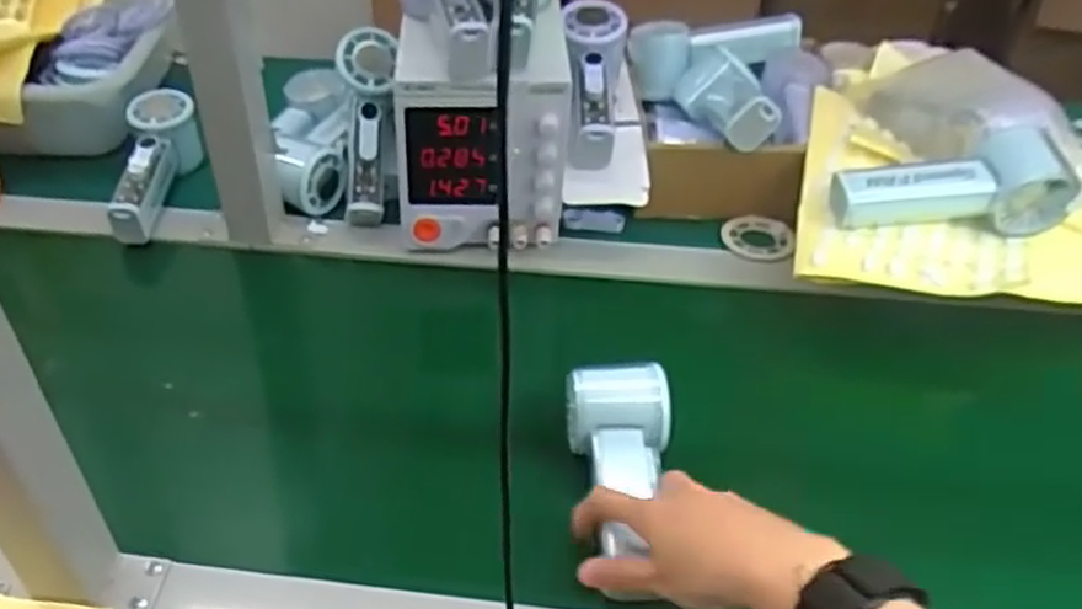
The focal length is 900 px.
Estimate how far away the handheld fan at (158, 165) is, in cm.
78.2
